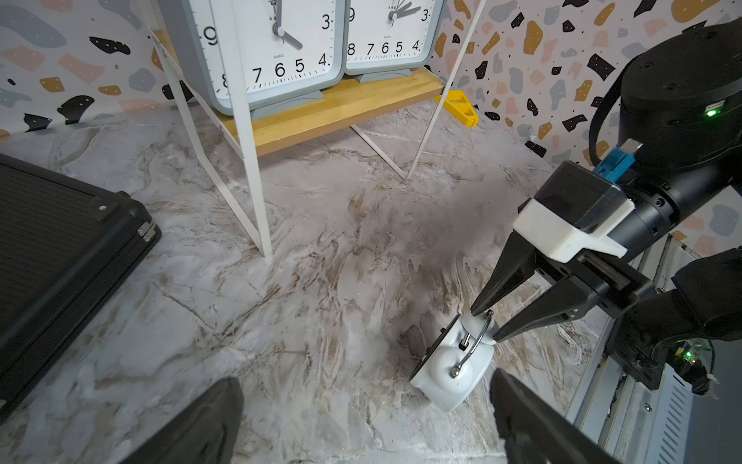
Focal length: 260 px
remaining gripper advance to the black case at pixel x=78, y=234 ... 6.4 in
the black case at pixel x=78, y=234 left-right relation to gripper ... left
